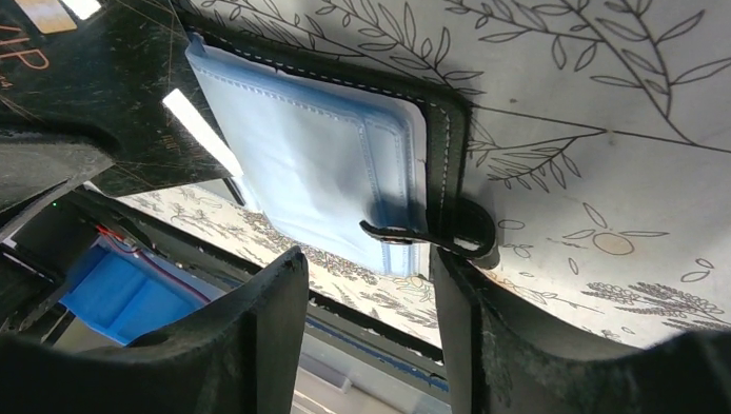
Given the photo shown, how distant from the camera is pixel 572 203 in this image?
0.343 feet

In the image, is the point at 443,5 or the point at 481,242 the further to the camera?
the point at 481,242

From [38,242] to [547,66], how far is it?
525 mm

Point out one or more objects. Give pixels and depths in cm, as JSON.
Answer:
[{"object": "black credit card", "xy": [80, 66], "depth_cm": 12.0}, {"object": "card holder", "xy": [446, 140], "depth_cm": 10.3}]

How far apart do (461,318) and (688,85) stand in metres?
0.063

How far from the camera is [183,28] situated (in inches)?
4.61

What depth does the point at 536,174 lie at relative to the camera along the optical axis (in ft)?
0.337

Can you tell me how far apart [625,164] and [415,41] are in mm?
47

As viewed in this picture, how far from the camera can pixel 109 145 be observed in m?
0.145

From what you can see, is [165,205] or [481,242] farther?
[165,205]

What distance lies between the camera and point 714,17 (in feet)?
0.193

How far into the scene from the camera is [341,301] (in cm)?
29.2

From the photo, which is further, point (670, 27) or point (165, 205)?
point (165, 205)

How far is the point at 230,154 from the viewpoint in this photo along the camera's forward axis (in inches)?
6.14

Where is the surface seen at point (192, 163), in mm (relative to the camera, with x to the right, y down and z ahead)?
(-60, -15, 159)

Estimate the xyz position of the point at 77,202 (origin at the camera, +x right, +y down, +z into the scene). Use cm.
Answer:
(-29.3, -0.4, 46.5)

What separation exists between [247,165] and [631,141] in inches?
4.52

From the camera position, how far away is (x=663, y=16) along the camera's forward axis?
0.062 metres
